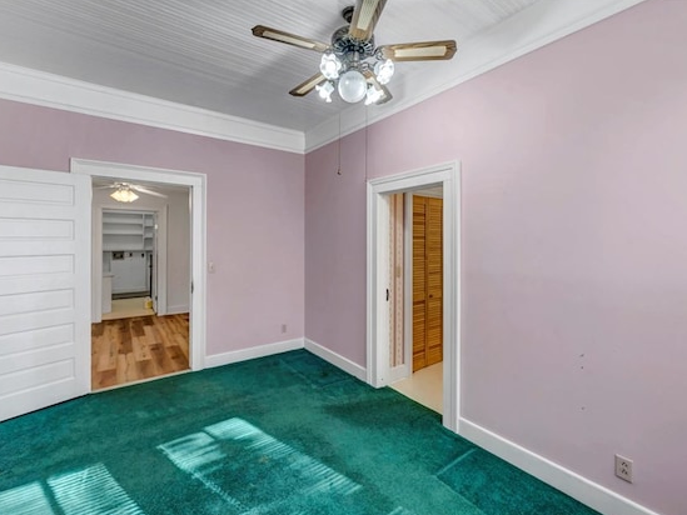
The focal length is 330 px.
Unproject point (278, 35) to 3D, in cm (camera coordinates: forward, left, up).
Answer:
(167, 33, 112)

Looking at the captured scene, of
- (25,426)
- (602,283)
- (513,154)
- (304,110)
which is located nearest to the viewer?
(602,283)

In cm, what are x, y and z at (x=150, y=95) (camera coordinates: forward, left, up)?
(334, 195, 164)

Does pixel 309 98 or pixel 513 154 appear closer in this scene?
pixel 513 154

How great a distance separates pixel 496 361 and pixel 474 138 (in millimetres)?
1601

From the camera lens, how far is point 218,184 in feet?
12.7

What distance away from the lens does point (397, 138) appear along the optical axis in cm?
303

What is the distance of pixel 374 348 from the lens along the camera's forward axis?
330cm

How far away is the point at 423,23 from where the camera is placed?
2.22m

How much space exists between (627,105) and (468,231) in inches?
42.8

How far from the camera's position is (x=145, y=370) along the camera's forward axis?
3790 millimetres

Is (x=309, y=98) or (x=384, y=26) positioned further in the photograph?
(x=309, y=98)

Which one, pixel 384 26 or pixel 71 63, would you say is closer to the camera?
pixel 384 26

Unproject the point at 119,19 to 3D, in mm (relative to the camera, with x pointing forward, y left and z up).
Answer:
(2188, 1484, 1577)

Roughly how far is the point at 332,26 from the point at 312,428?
2948 millimetres

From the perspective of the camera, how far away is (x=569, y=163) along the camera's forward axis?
1911 millimetres

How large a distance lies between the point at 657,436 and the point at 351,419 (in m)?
1.91

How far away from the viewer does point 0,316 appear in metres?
2.65

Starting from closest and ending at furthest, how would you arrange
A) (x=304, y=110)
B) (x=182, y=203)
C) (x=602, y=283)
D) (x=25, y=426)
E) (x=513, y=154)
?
1. (x=602, y=283)
2. (x=513, y=154)
3. (x=25, y=426)
4. (x=304, y=110)
5. (x=182, y=203)

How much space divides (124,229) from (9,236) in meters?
7.58

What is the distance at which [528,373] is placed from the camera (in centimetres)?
211

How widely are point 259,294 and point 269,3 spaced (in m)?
3.02

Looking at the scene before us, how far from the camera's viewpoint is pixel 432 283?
13.0 feet
